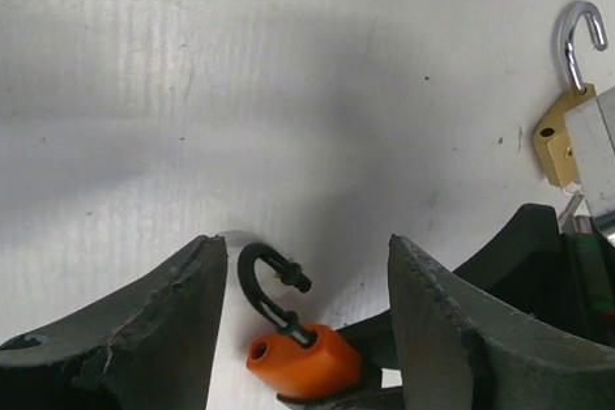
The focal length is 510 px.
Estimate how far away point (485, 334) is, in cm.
7.7
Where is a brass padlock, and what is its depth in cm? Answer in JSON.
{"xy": [552, 142], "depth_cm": 27.4}
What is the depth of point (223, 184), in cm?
19.2
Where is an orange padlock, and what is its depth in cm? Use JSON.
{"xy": [302, 361], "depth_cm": 20.1}
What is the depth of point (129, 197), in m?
0.17
